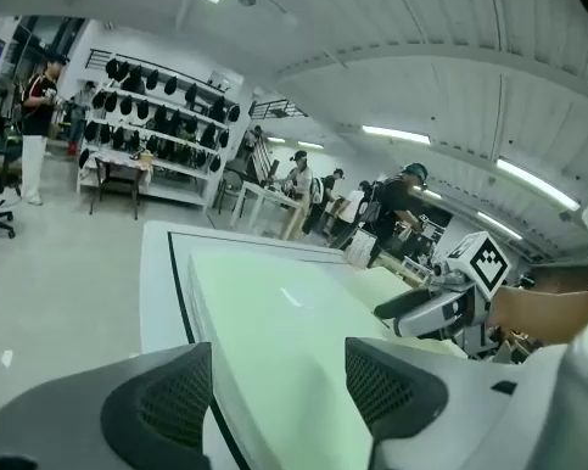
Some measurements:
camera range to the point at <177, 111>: 1.96 m
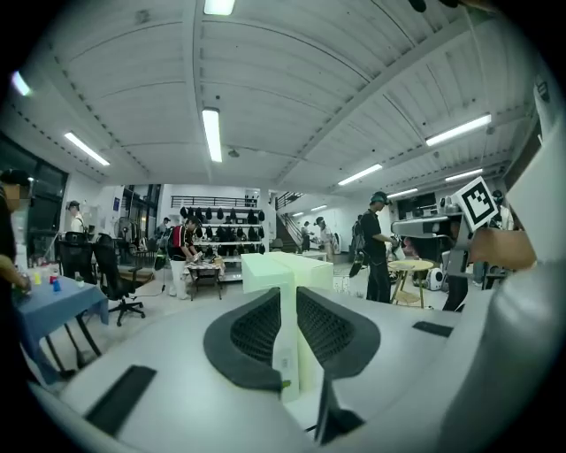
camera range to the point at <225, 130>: 1.86 m
